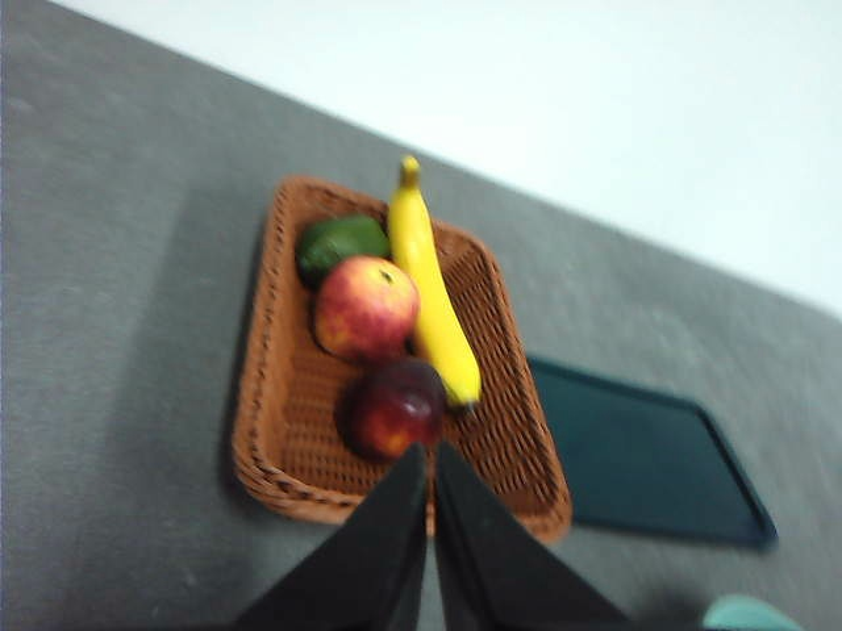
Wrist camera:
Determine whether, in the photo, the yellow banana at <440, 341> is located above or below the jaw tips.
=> above
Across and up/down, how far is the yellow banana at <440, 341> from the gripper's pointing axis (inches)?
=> right by 0.2 inches, down by 3.7 inches
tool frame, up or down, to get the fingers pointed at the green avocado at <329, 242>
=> down
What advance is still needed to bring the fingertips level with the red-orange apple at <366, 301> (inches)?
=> 10.1 inches
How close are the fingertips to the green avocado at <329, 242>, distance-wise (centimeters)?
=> 33.0 centimeters
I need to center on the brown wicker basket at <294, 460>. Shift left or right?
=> left
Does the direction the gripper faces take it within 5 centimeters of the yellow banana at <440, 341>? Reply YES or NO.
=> NO
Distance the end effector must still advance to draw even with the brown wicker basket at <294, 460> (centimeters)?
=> 19.2 centimeters
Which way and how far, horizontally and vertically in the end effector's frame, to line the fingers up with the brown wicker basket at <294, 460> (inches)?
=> left by 3.2 inches, down by 5.1 inches
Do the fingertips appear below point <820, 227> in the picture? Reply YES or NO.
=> YES
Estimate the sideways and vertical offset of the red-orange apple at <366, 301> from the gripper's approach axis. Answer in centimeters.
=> left by 4.3 centimeters, down by 5.5 centimeters
